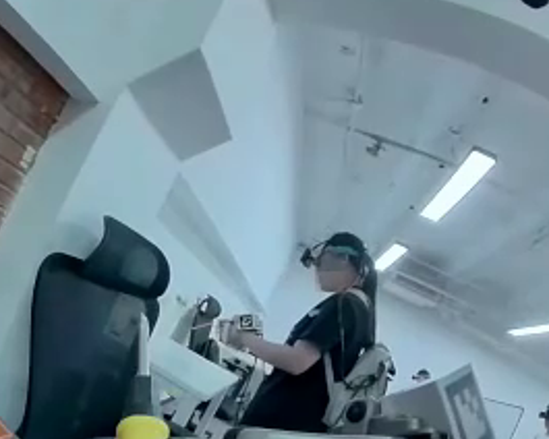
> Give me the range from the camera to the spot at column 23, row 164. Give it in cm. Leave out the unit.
66.3
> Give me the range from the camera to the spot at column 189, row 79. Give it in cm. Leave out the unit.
83.2
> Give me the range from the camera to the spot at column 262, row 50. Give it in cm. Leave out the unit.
118.8
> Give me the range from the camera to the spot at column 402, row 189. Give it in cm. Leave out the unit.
367.4
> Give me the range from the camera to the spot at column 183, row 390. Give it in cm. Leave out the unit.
100.7
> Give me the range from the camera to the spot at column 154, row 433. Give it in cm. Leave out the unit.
8.7
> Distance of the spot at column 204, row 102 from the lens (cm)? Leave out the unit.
92.3
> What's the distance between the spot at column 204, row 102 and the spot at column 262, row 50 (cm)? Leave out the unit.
42.1
